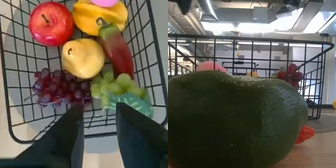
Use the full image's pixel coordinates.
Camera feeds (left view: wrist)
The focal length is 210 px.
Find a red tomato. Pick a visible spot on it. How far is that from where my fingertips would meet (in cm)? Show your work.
Where the fingertips would meet: at (95, 113), depth: about 10.9 cm
Red tomato: at (51, 22), depth: about 35.8 cm
Forward = object depth - fingertip depth = 35.8 - 10.9 = 24.9 cm
Right of the fingertips: about -5.1 cm
Down from the fingertips: about -11.3 cm
Total distance = sqrt(forward^2 + right^2 + down^2) = sqrt(24.9^2 + (-5.1)^2 + (-11.3)^2) = 27.8 cm
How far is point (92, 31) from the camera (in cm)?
36.7
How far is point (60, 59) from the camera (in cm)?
42.8
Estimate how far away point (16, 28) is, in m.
0.450
